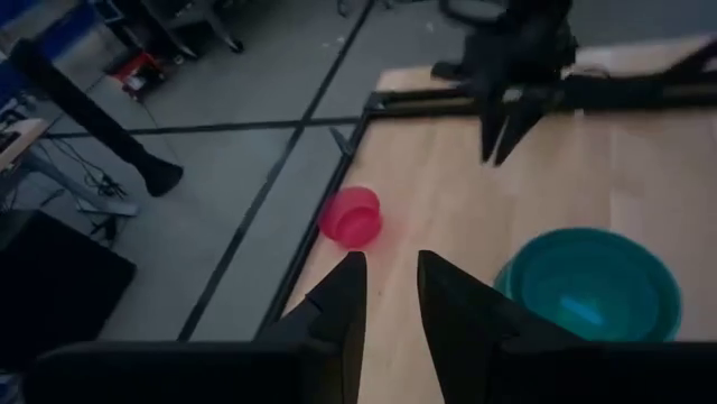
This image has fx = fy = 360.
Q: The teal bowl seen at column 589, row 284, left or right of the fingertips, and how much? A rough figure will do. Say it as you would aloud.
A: twenty-four centimetres to the right
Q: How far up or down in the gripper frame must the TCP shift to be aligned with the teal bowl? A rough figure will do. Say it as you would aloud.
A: sixteen centimetres down
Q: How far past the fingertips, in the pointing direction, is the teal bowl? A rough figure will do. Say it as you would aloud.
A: twenty-five centimetres
